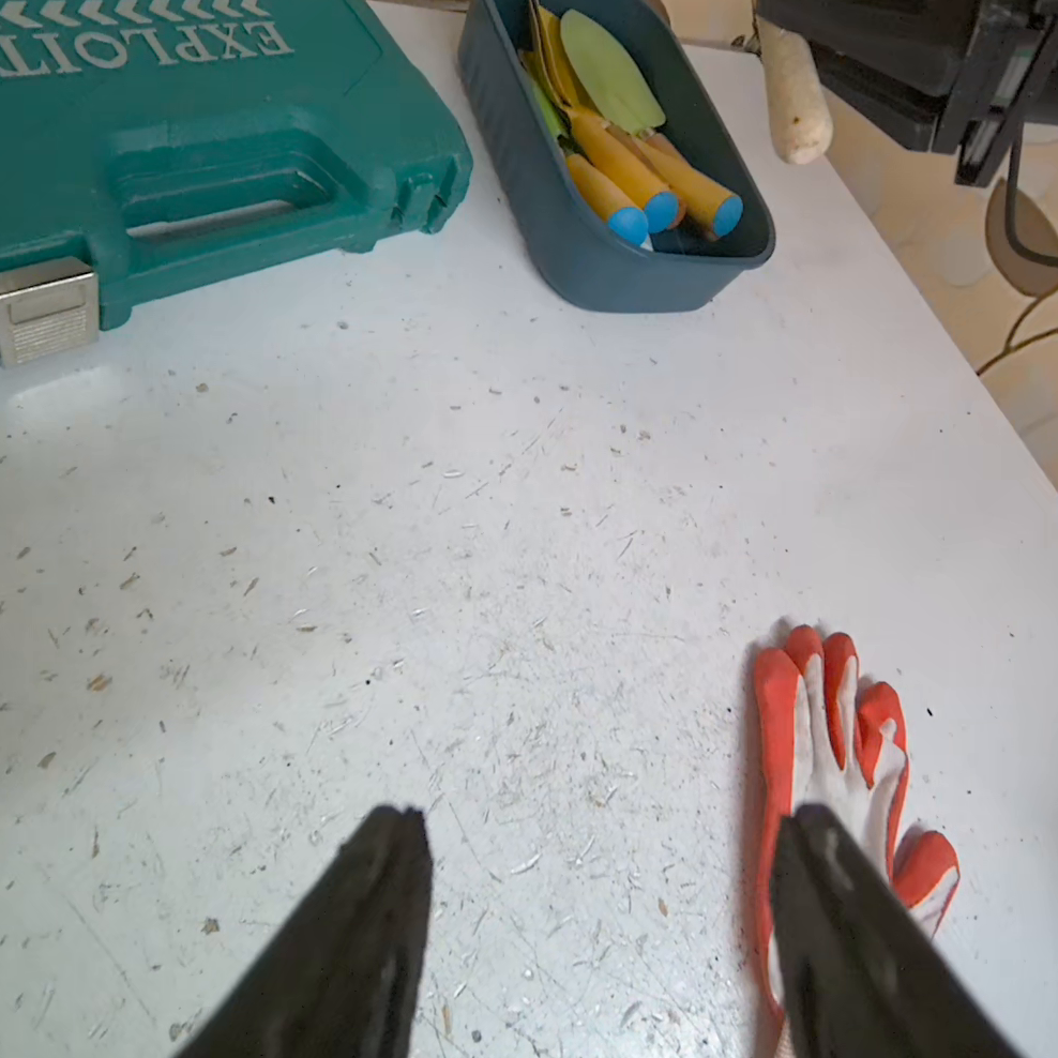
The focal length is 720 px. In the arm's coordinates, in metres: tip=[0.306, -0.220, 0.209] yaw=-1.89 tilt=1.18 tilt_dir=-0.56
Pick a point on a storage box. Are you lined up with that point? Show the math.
Storage box: at (580, 248)
Spot straight below the gripper: (304, 944)
Offset right in the image ≈ 0.065 m
Offset up in the image ≈ 0.301 m
Image right, in the arm's axes = (cos(yaw), sin(yaw)) = (cos(-1.89), sin(-1.89)) = (-0.314, -0.949)
Image up, in the arm's axes = (-sin(yaw), cos(yaw)) = (0.949, -0.314)
Move = offset right · image right + offset up · image up = 0.065 · (-0.314, -0.949) + 0.301 · (0.949, -0.314) = (0.265, -0.156) m
Goal = tip + move = (0.306, -0.220) + (0.265, -0.156) = (0.571, -0.376) m
Length of the move = √(0.265² + (-0.156)²) = 0.308 m
Lined up (within 0.02 m)? 0.308 ≥ 0.02, so no
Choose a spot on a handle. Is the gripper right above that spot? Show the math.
Handle: at (794, 94)
Spot straight below the gripper: (304, 944)
Offset right in the image ≈ 0.082 m
Offset up in the image ≈ 0.243 m
Image right, in the arm's axes = (cos(yaw), sin(yaw)) = (cos(-1.89), sin(-1.89)) = (-0.314, -0.949)
Image up, in the arm's axes = (-sin(yaw), cos(yaw)) = (0.949, -0.314)
Move = offset right · image right + offset up · image up = 0.082 · (-0.314, -0.949) + 0.243 · (0.949, -0.314) = (0.205, -0.154) m
Goal = tip + move = (0.306, -0.220) + (0.205, -0.154) = (0.511, -0.374) m
Length of the move = √(0.205² + (-0.154)²) = 0.256 m
Lined up (within 0.02 m)? 0.256 ≥ 0.02, so no
